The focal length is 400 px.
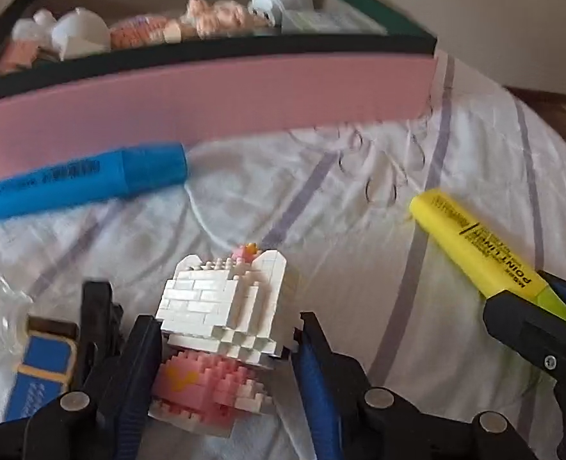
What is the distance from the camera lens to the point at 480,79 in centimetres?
31.4

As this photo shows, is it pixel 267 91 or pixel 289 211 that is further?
pixel 267 91

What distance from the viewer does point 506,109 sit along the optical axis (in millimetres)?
279

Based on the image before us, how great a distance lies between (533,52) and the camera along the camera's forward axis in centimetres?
183.2

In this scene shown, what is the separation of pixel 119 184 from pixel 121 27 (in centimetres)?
15.9

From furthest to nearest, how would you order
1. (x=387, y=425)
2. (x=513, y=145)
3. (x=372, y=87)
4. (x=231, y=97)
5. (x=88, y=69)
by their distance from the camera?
1. (x=513, y=145)
2. (x=372, y=87)
3. (x=231, y=97)
4. (x=88, y=69)
5. (x=387, y=425)

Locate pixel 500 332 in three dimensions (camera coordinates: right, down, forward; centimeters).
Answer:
(8.5, 3.9, 13.3)

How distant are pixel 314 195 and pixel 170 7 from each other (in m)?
0.283

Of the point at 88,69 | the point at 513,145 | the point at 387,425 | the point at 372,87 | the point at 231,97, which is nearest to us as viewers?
the point at 387,425

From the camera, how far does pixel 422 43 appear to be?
8.15 inches

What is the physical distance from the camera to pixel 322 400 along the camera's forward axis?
0.084 metres

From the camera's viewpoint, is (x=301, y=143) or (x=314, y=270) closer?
(x=314, y=270)

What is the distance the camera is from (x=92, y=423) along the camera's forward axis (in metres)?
0.069

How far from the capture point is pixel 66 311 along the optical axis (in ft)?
0.418

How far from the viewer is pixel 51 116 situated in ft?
0.530

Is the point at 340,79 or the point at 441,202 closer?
the point at 441,202

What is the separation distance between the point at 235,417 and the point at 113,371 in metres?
0.034

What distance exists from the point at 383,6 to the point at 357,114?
0.096 metres

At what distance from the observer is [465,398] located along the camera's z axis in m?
0.124

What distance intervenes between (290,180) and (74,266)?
0.350ft

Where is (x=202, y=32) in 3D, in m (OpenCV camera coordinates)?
(-0.046, -0.120, 0.215)

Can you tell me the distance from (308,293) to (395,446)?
0.280 ft

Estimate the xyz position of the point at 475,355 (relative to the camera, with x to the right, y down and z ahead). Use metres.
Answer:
(0.077, 0.048, 0.136)
